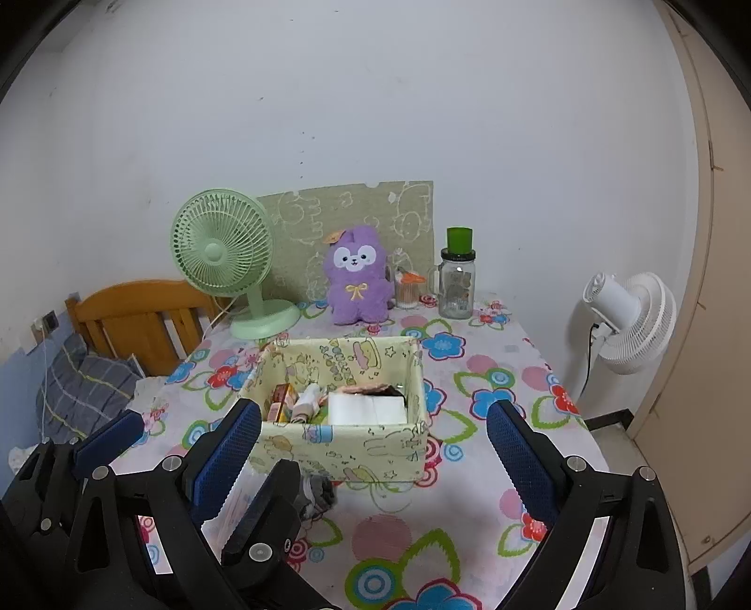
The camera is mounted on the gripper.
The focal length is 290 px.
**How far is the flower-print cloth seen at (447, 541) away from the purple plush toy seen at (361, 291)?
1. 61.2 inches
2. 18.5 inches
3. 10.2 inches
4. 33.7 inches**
2. 18.5 inches

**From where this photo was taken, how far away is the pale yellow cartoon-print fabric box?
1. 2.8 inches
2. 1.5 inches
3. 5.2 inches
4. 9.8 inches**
4. 9.8 inches

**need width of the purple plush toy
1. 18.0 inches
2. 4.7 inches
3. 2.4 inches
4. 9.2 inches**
2. 4.7 inches

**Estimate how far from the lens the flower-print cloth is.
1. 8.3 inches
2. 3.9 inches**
1. 8.3 inches

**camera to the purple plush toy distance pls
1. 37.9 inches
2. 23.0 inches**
2. 23.0 inches

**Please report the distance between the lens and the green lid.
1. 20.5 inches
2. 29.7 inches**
1. 20.5 inches

